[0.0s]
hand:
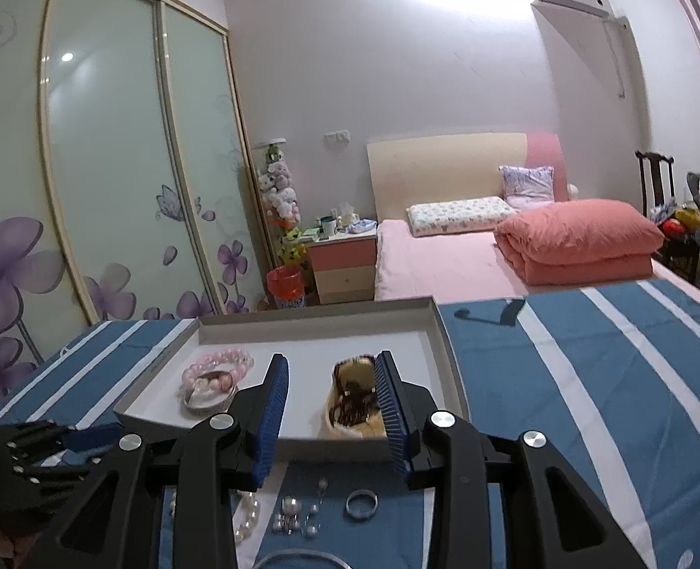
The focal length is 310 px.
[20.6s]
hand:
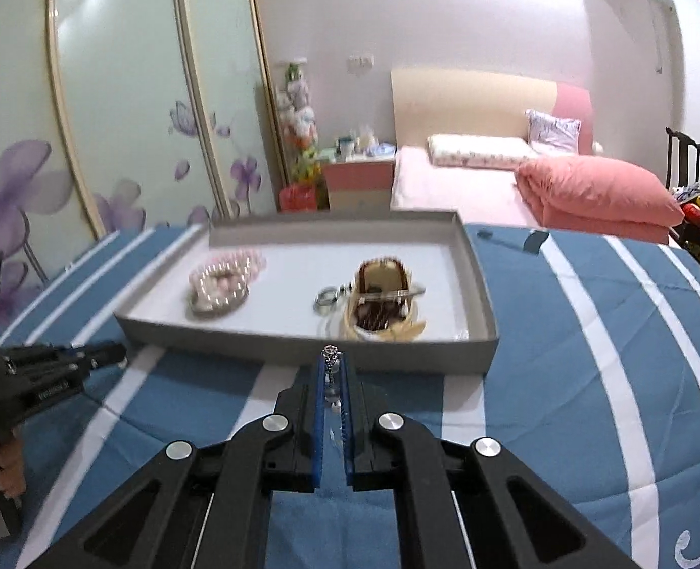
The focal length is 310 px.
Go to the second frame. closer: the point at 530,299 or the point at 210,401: point at 210,401
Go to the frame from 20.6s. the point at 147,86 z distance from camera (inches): 36.1
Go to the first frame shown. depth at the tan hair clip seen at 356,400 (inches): 9.8
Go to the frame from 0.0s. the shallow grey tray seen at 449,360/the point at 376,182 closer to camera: shallow grey tray seen at 449,360
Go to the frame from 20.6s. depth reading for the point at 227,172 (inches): 62.2
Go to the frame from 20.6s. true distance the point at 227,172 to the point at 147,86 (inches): 28.3
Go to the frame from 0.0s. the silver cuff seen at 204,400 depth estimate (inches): 11.4
